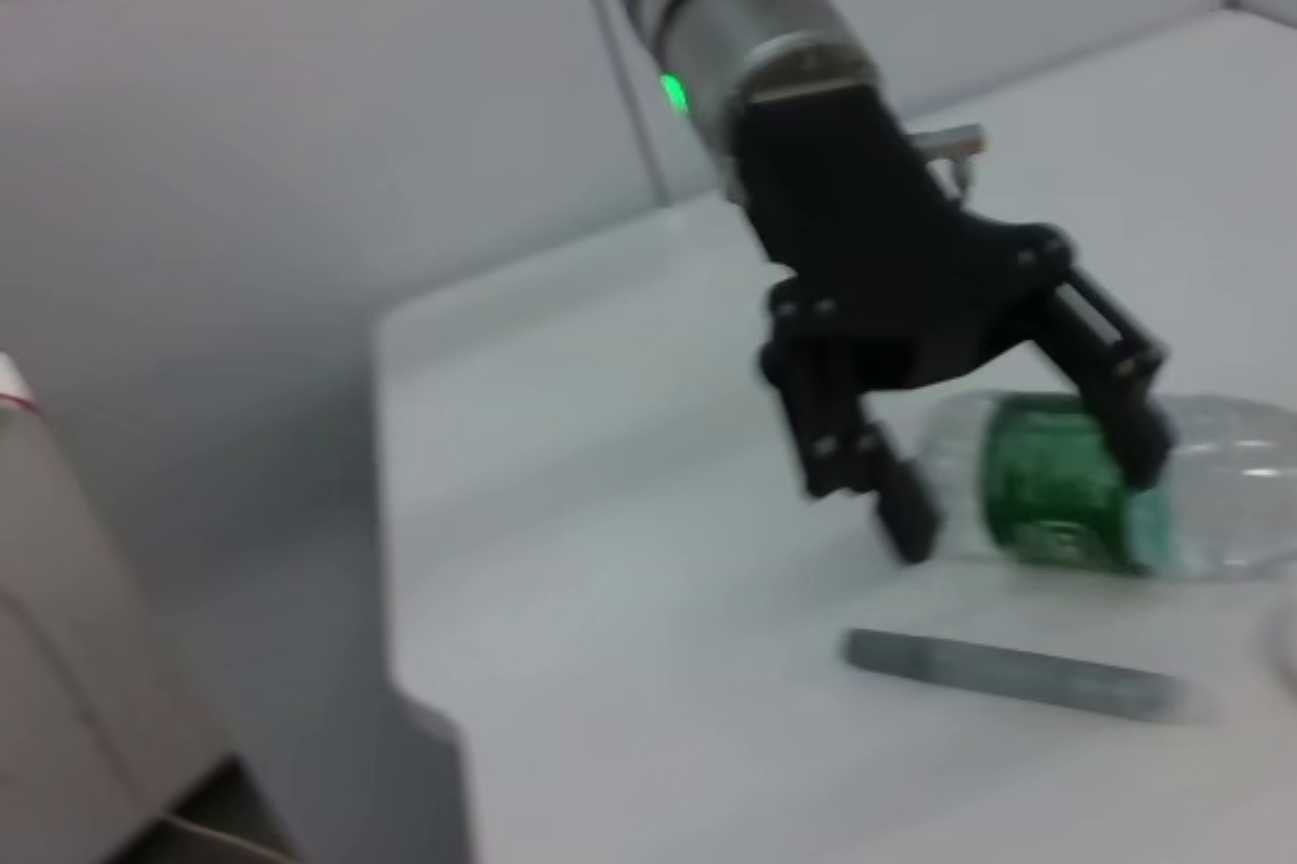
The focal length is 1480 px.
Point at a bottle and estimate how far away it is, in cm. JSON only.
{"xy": [1263, 485], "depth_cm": 48.1}
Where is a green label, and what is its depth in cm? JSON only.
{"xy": [1058, 500], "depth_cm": 50.1}
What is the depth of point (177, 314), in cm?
89.9
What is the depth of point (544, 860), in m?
0.473
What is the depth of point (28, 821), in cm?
167.5
